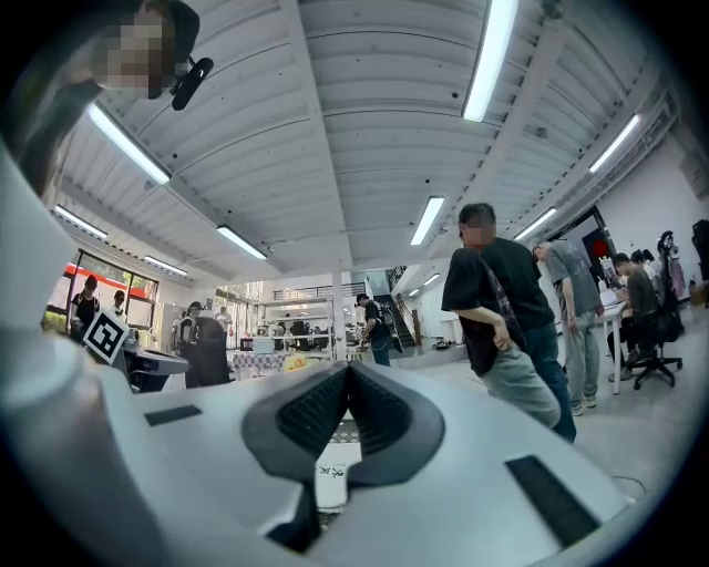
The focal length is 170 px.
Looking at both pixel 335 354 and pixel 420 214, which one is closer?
pixel 420 214

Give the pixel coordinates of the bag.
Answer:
[329,475]

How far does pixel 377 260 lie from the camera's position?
169.53 inches

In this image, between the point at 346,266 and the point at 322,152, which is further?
the point at 346,266

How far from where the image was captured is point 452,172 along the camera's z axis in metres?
1.827

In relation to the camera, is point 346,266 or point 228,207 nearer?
point 228,207

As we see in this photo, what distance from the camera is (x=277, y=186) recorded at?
6.349 ft

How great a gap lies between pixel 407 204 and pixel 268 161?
2.056 meters

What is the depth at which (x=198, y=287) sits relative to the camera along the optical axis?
416.1cm

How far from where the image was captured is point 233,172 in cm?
157.0

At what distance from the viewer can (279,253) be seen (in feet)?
11.871

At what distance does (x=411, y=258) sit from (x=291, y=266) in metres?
3.206

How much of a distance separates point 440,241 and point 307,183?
2940mm

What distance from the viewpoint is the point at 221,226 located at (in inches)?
77.98

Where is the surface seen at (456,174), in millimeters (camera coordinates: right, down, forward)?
(1449, -1453, 1854)

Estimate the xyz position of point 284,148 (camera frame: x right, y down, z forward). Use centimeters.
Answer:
(-73.3, -141.3, 145.7)

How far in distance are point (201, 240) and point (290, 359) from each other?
3658 mm

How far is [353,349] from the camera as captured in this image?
2.669m
